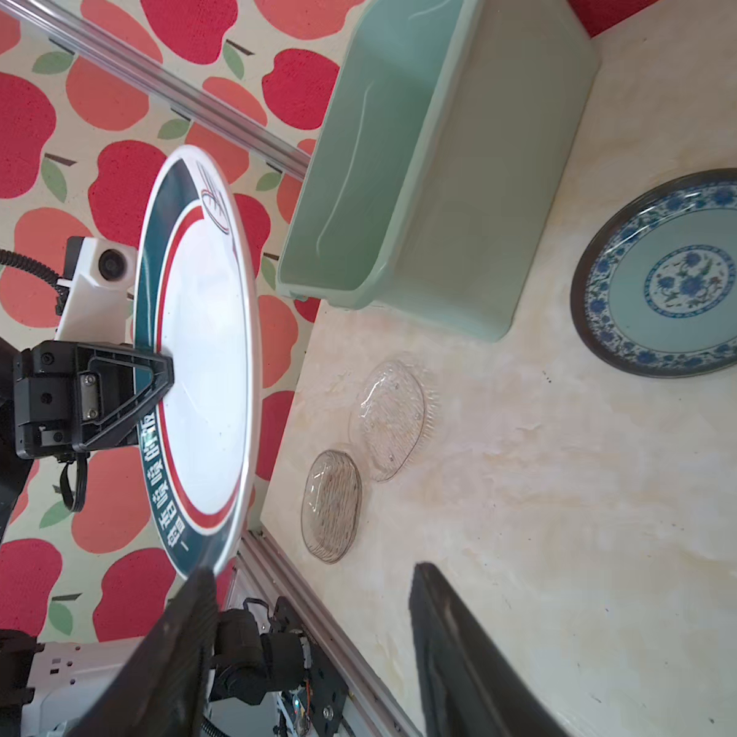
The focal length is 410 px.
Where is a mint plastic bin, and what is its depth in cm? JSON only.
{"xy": [462, 85], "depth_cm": 33.9}
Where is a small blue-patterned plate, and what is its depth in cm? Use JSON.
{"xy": [704, 269], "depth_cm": 30.5}
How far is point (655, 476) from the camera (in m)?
0.300
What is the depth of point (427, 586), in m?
0.085
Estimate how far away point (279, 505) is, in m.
0.764
